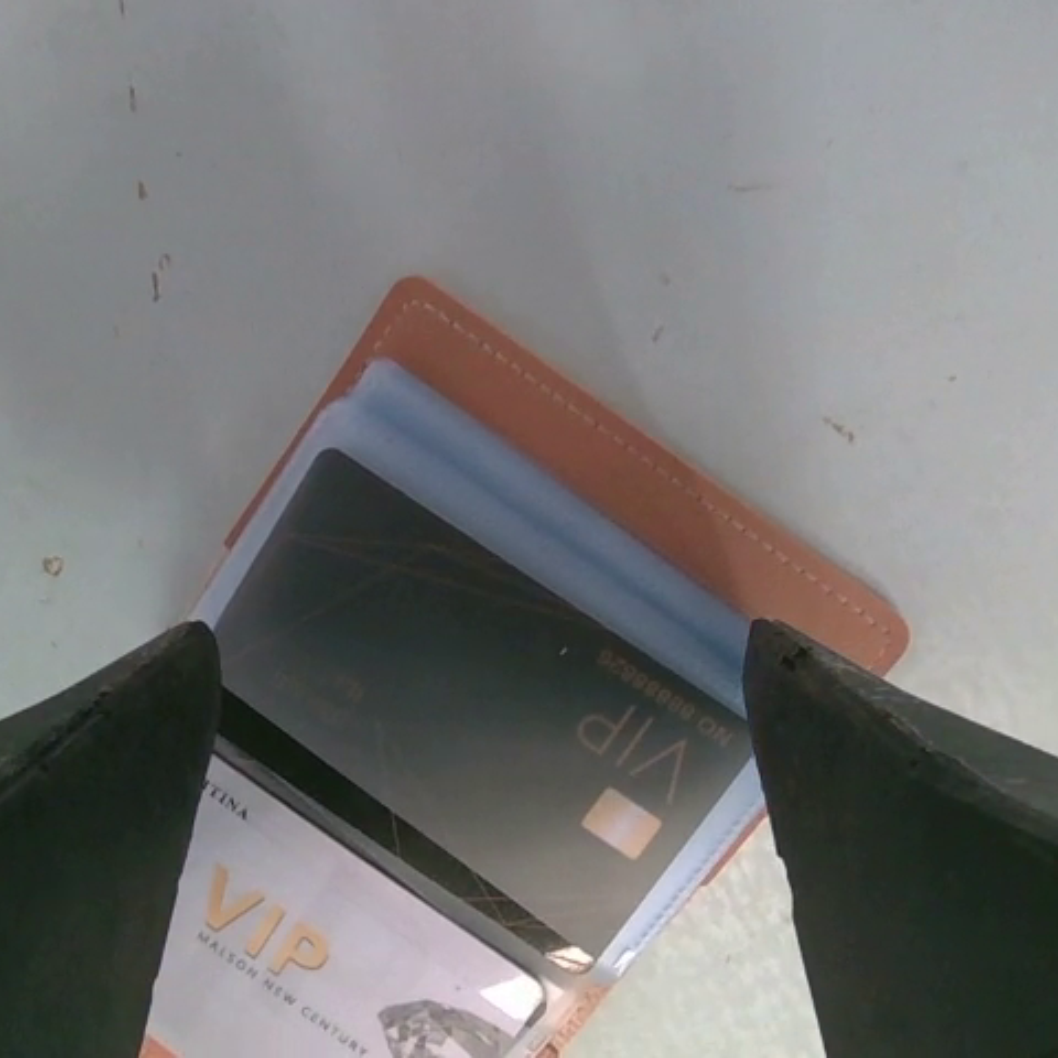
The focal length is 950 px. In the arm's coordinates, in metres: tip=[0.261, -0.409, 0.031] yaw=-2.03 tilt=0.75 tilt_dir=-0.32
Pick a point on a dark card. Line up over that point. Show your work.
Dark card: at (545, 754)
Where the gripper would land: (484, 636)
Gap right in the picture ≈ 0.010 m
Gap up in the picture ≈ -0.020 m
Picture right, in the arm's axes = (cos(yaw), sin(yaw)) = (cos(-2.03), sin(-2.03)) = (-0.443, -0.896)
Picture up, in the arm's axes = (-sin(yaw), cos(yaw)) = (0.896, -0.443)
Move = gap right × picture right + gap up × picture up = 0.010 × (-0.443, -0.896) + (-0.020) × (0.896, -0.443) = (-0.022, 0.000) m
Goal = tip + move = (0.261, -0.409) + (-0.022, 0.000) = (0.239, -0.409) m
Length of the move = √((-0.022)² + 0.000²) = 0.022 m
Lined up already (within 0.02 m)? 0.022 ≥ 0.02, so no
